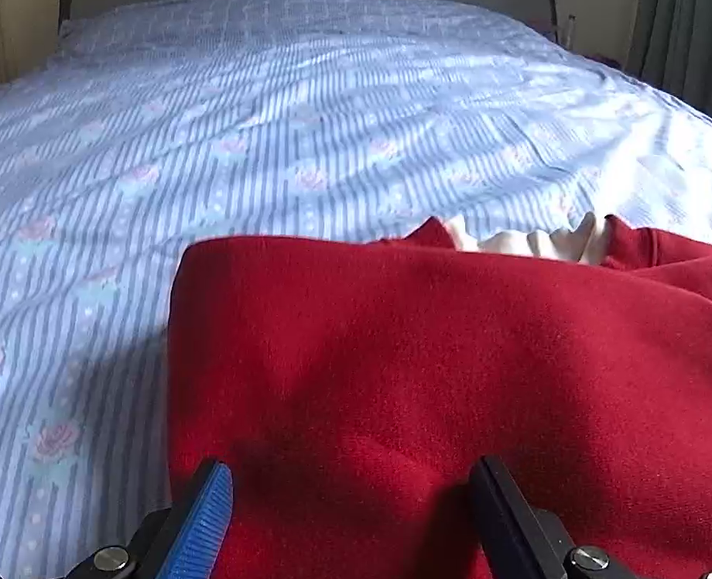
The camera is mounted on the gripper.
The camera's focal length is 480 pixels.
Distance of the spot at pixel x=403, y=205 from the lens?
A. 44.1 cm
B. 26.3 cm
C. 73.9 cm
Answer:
B
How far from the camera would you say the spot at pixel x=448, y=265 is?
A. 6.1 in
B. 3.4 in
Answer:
A
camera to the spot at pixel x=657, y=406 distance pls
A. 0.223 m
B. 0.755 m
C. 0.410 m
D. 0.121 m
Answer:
D
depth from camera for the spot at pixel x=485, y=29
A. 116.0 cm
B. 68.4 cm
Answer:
A
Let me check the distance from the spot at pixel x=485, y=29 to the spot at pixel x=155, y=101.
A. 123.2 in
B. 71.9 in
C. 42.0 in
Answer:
C
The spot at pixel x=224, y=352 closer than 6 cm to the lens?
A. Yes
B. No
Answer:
B
